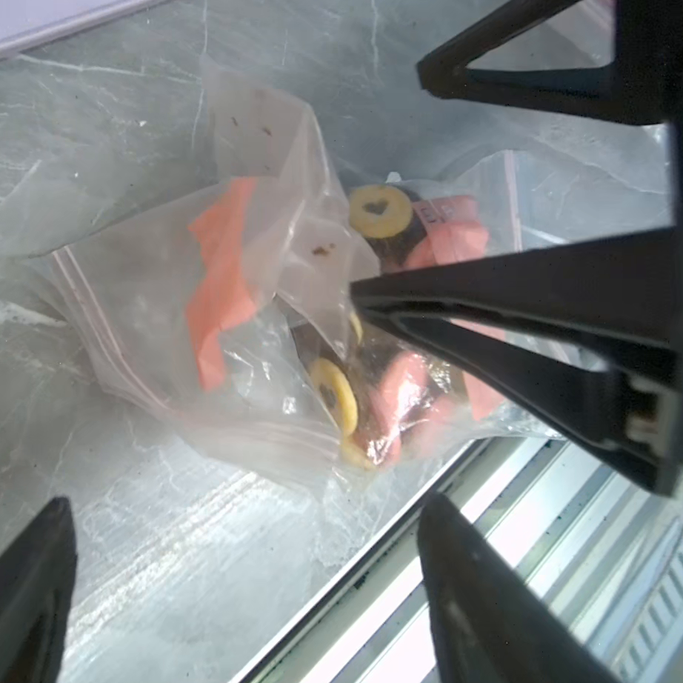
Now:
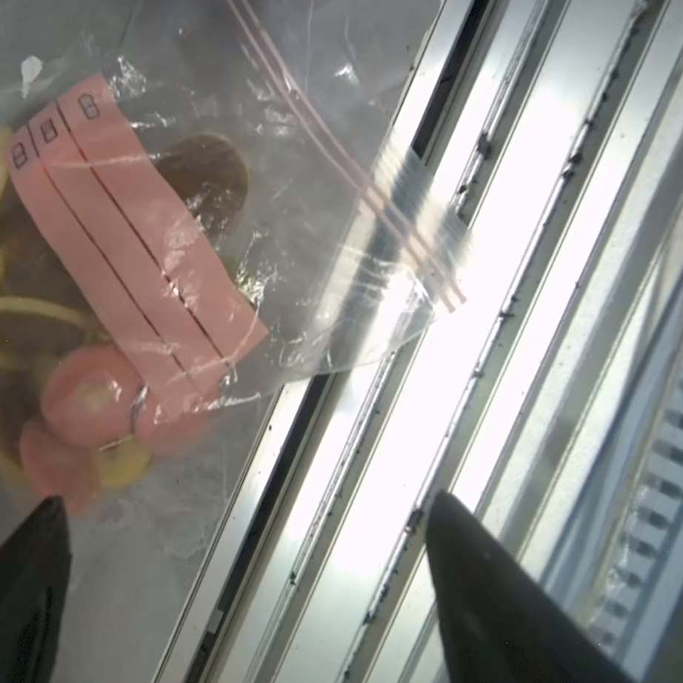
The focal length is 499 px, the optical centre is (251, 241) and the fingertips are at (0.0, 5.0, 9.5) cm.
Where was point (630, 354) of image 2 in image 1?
[618, 582]
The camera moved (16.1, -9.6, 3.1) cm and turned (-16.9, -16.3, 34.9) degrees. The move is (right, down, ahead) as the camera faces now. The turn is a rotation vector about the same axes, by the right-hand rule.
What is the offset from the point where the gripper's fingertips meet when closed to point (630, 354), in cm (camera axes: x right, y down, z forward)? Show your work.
Same point in image 1: (618, 582)
Lens distortion: small
Without the rotation = (618, 582) rotated by (16.9, 16.3, -34.9) degrees = (979, 117)
Shift in x = 979 - 630 = 349 px
Pixels from centre = 979 - 251 = 728 px
Depth = (focal length × move right - pixels from centre × move ahead) / shift = (499 × 16.1 - 728 × 3.1) / 349 = (8033.9 - 2256.8) / 349 = 5777.1 / 349 = 16.6 cm
Right of the camera ≈ 12.7 cm
Down from the camera ≈ 3.5 cm
From the fingertips = (right, down, depth) - fingertips = (12.7, 3.5, 16.6) - (0.0, 5.0, 9.5) = (12.7, -1.5, 7.1) cm
Would closing now pinch that exact spot? no
